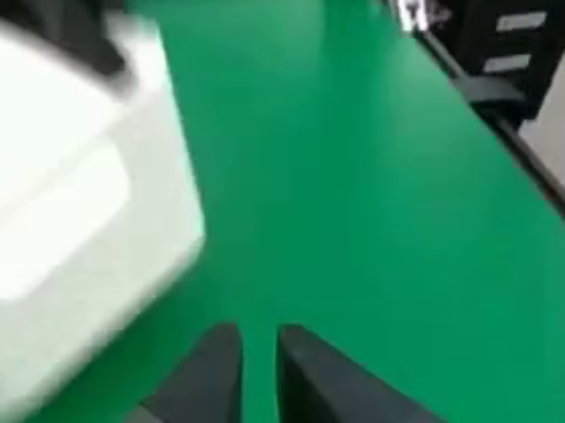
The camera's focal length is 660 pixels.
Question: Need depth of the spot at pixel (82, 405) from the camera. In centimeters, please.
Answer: ~26.0 cm.

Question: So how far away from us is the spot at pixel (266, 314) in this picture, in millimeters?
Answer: ~301 mm.

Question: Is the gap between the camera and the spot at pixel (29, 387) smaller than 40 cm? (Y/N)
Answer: Y.

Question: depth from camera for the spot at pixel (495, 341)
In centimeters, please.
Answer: ~29.6 cm.

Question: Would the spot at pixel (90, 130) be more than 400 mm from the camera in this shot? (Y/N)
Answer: N.

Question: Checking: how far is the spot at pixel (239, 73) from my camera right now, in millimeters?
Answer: ~458 mm.

